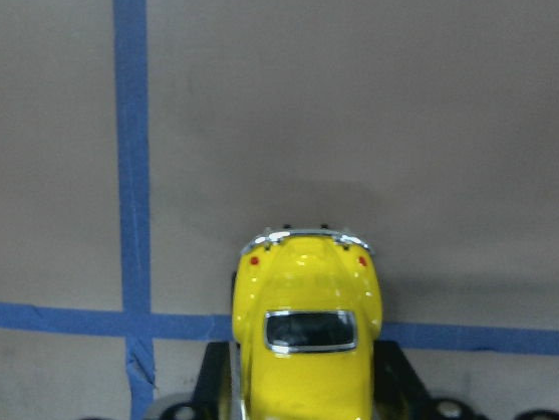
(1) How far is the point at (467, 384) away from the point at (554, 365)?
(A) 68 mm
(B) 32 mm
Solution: B
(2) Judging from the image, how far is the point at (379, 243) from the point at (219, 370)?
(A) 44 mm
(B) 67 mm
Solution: B
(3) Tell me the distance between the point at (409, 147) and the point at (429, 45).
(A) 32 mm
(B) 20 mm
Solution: A
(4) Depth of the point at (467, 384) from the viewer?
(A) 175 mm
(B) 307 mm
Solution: A
